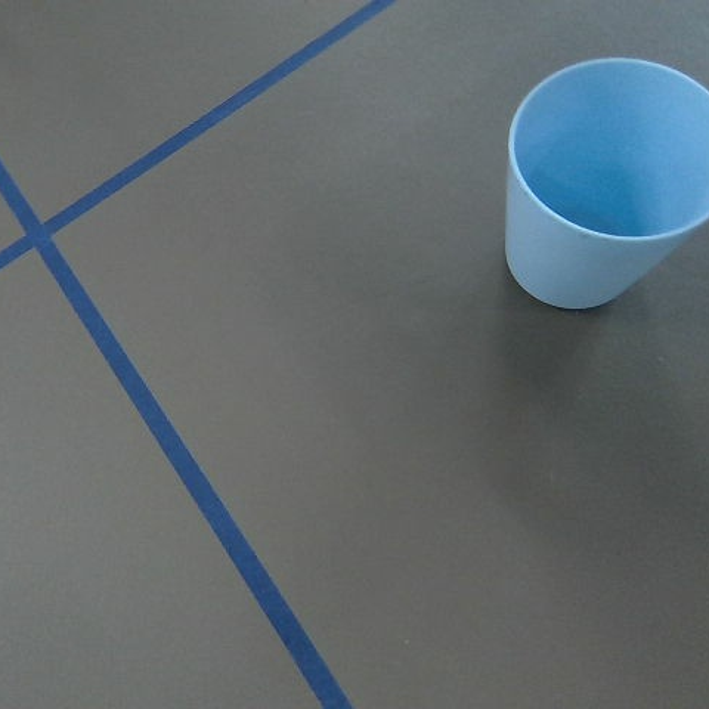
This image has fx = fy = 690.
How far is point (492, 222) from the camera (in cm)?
33.2
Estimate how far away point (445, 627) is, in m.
0.28
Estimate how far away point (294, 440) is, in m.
0.31
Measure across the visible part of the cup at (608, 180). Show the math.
Actual size ≈ 7.8 cm
Edge pixels: (533, 90), (670, 253)
Size in the image = √((670 - 533)² + (253 - 90)²) = 213 px
